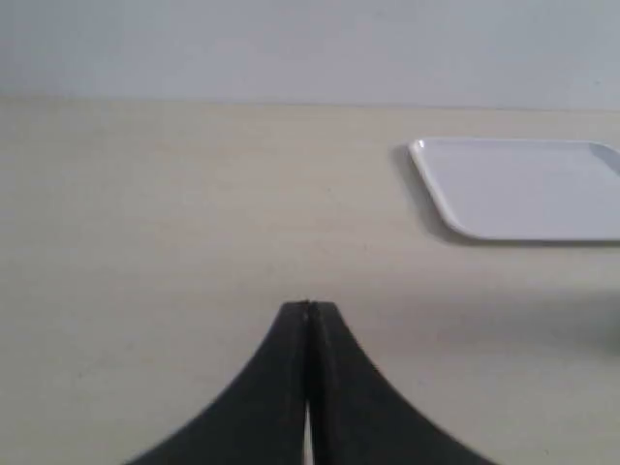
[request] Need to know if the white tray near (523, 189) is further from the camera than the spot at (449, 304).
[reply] yes
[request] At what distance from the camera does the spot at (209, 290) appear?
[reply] 40.5 centimeters
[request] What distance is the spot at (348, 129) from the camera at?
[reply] 66.7 centimeters
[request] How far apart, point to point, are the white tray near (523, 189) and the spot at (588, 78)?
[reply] 30.7 centimeters
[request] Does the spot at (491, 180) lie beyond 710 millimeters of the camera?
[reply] no
